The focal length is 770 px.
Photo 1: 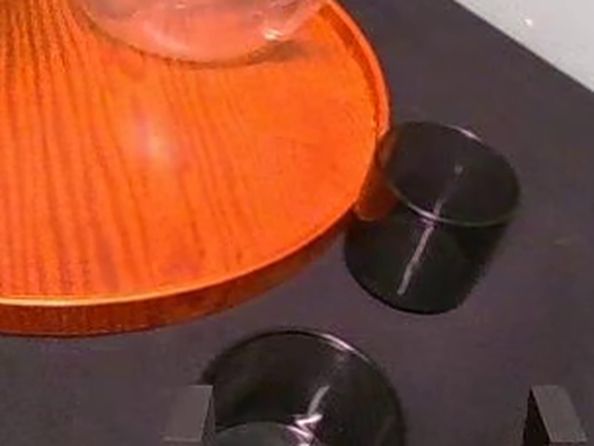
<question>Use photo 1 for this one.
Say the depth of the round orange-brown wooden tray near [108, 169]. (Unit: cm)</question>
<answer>35.9 centimetres, roughly.</answer>
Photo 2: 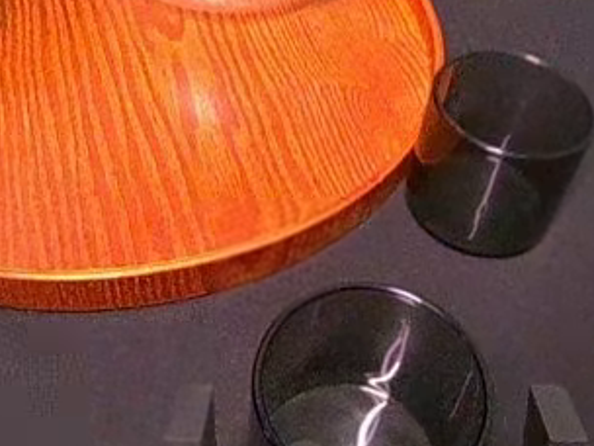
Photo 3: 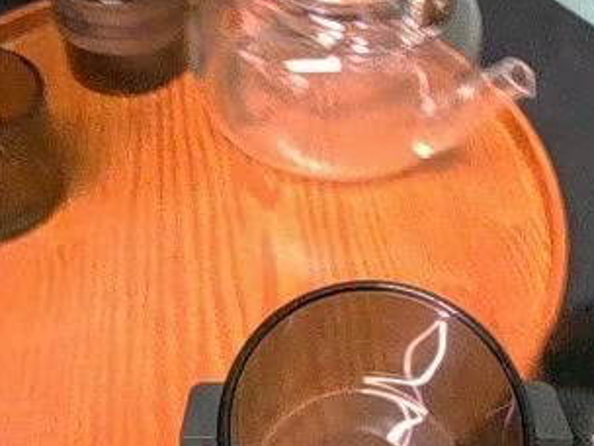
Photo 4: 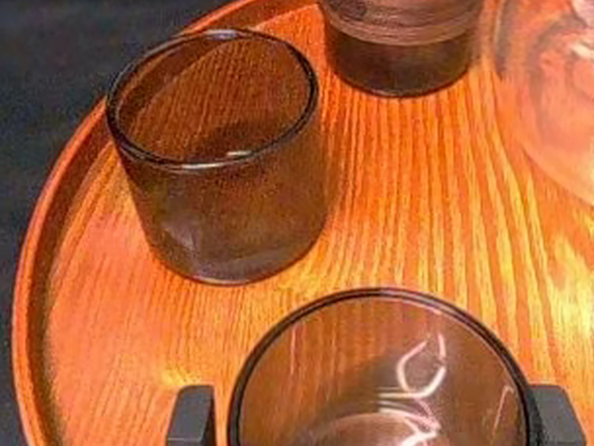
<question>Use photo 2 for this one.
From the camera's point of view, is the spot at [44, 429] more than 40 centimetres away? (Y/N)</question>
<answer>N</answer>
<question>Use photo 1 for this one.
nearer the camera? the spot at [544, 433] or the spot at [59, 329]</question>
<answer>the spot at [544, 433]</answer>
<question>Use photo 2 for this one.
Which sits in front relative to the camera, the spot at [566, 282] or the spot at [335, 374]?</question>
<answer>the spot at [335, 374]</answer>
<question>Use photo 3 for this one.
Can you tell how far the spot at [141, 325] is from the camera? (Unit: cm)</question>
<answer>It's 31.8 centimetres away.</answer>
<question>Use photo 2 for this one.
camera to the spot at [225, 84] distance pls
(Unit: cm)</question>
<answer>Close to 36.7 centimetres.</answer>
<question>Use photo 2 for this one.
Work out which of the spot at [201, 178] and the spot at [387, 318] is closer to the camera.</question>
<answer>The spot at [387, 318] is nearer the lens.</answer>
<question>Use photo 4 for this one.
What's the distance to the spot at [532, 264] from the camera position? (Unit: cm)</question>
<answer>That's 25.9 centimetres.</answer>
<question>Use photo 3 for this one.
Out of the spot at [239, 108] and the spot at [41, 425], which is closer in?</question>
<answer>The closer one is the spot at [41, 425].</answer>
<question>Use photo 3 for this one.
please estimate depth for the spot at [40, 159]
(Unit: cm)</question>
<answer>Looks like 32.7 centimetres.</answer>
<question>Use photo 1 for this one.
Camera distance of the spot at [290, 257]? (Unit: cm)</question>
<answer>It's about 32.7 centimetres away.</answer>
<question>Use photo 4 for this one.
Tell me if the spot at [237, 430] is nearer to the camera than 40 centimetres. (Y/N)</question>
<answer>Y</answer>
